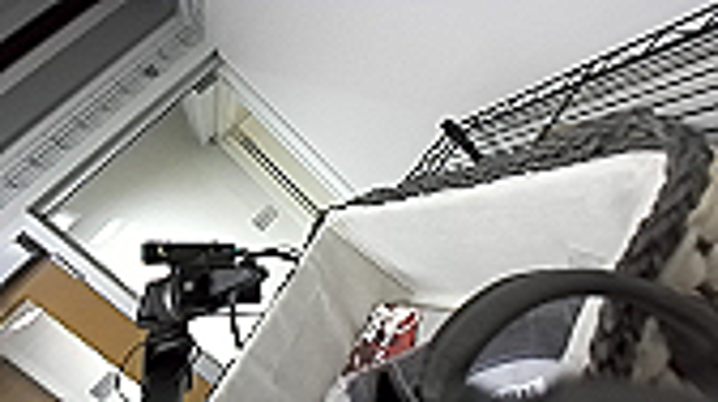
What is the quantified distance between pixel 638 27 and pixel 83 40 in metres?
1.47

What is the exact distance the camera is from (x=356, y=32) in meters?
0.80

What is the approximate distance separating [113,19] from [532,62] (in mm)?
1326

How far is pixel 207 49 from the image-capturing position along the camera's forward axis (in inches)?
51.57

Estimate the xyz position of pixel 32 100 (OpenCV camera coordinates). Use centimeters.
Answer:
(-97.3, -31.9, 113.7)

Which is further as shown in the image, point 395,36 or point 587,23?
point 395,36

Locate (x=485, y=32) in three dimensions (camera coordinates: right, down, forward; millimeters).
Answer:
(224, -283, 610)

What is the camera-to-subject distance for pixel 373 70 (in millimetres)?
855

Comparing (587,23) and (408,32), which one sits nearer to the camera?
(587,23)

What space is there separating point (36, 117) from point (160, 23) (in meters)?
0.49

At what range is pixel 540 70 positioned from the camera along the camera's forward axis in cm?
59.3

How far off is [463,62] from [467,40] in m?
0.04

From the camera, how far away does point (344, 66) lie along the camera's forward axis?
0.91m

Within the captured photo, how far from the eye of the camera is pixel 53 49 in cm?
117.5

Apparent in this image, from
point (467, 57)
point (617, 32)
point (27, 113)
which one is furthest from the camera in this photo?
point (27, 113)

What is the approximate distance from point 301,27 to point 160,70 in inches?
26.38

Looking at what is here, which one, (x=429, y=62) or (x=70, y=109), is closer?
(x=429, y=62)

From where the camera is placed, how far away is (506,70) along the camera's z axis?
2.087 ft

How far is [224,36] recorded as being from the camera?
1.18 m

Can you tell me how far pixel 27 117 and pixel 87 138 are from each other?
0.16 meters

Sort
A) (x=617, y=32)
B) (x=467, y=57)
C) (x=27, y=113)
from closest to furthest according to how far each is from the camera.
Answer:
(x=617, y=32), (x=467, y=57), (x=27, y=113)

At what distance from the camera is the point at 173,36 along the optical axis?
129.5 cm

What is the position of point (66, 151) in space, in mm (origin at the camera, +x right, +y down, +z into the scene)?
(-890, -166, 1168)
